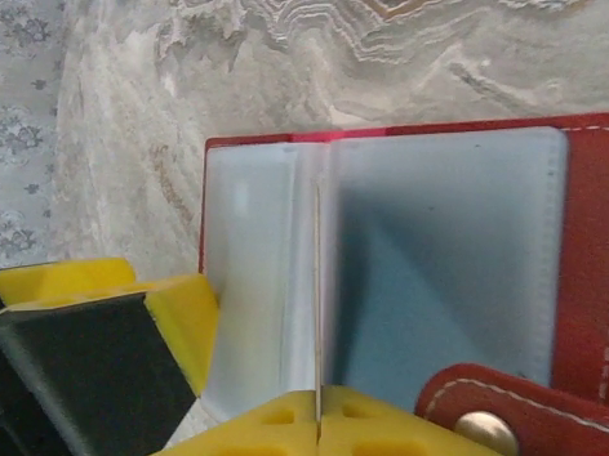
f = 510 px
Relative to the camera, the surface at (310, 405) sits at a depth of 8.4 centimeters.
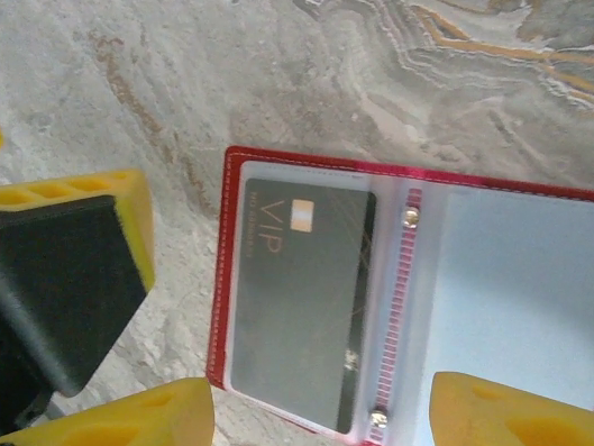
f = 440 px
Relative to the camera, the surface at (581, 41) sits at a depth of 11.6 centimeters.
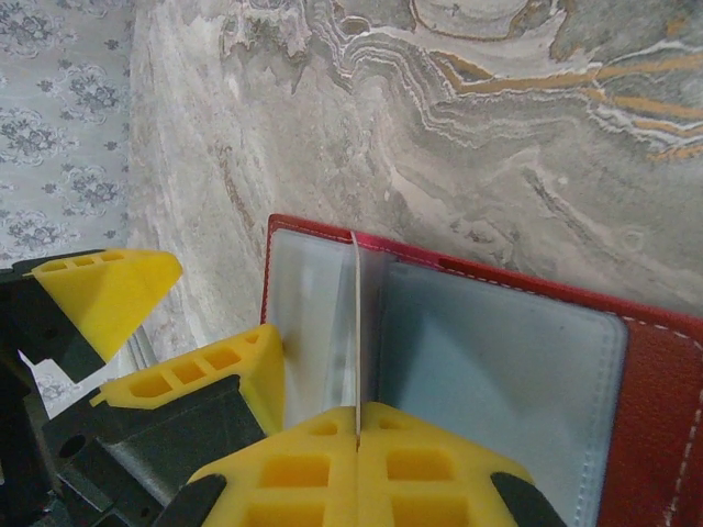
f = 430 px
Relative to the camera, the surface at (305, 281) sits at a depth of 13.8 centimeters.
